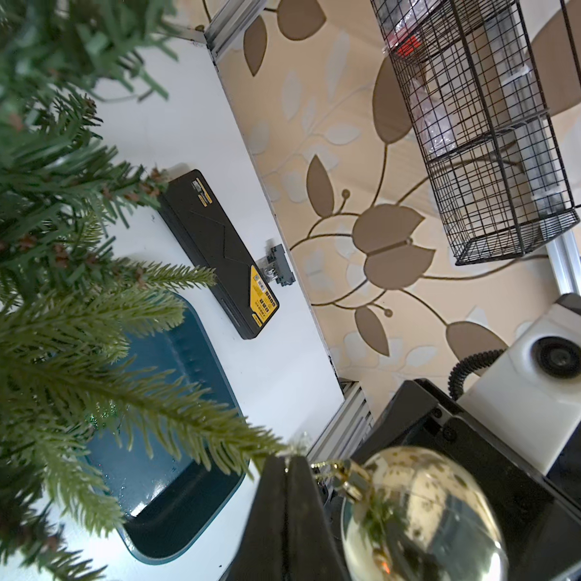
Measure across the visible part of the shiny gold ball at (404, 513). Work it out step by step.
Actual span ~ 5.3 cm
Edge pixels: (342, 513), (493, 513)
Span in the image = 493 - 342 = 151 px
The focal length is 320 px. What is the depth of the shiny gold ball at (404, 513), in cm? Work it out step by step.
Distance from the camera = focal length * actual span / span in the image = 320 * 5.3 / 151 = 11.2 cm
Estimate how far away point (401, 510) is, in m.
0.115
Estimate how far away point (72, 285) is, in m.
0.113
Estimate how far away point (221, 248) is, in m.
0.496
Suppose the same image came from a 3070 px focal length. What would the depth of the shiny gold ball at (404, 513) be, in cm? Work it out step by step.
Distance from the camera = focal length * actual span / span in the image = 3070 * 5.3 / 151 = 107.8 cm
